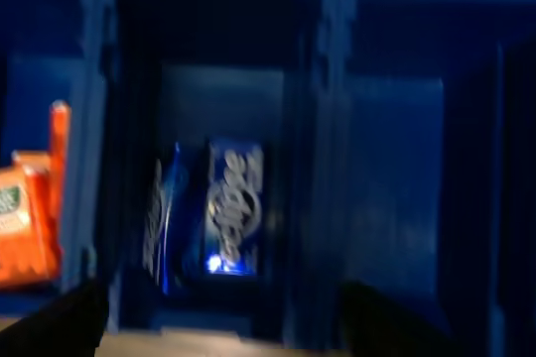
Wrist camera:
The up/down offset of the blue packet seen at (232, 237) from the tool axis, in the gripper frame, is 3.9 cm down.
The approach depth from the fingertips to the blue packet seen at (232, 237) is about 7.1 cm.
